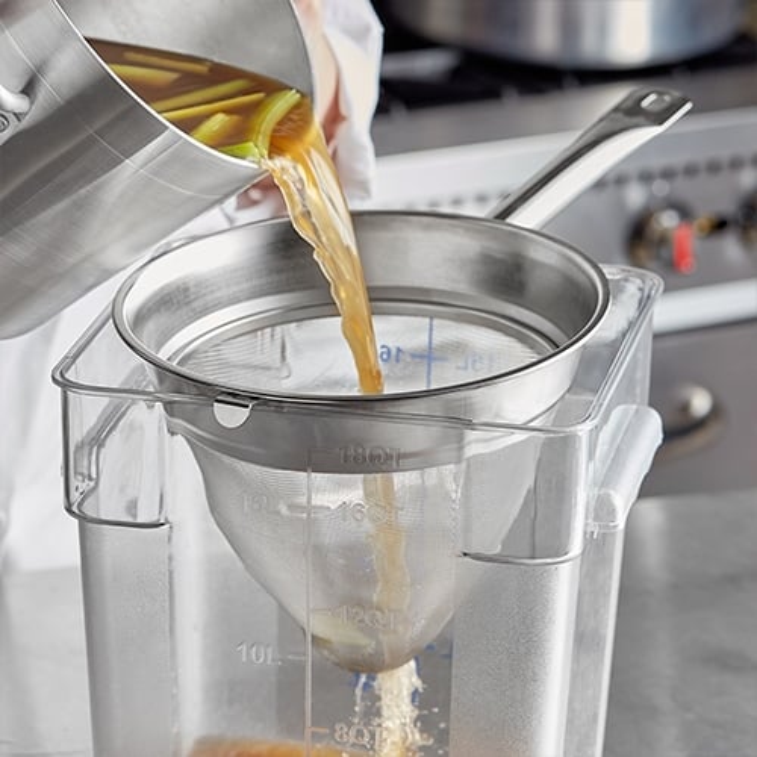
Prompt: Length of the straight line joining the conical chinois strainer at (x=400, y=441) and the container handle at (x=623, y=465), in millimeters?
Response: 162 mm

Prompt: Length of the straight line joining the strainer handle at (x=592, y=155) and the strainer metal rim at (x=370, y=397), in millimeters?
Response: 300 mm

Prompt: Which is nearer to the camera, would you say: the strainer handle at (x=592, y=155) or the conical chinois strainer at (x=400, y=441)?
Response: the conical chinois strainer

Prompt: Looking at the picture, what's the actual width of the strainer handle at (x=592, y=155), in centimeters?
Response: 2.6 cm

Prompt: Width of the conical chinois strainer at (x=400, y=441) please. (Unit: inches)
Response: 8.8 in

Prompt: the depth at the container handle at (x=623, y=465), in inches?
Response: 54.1 in

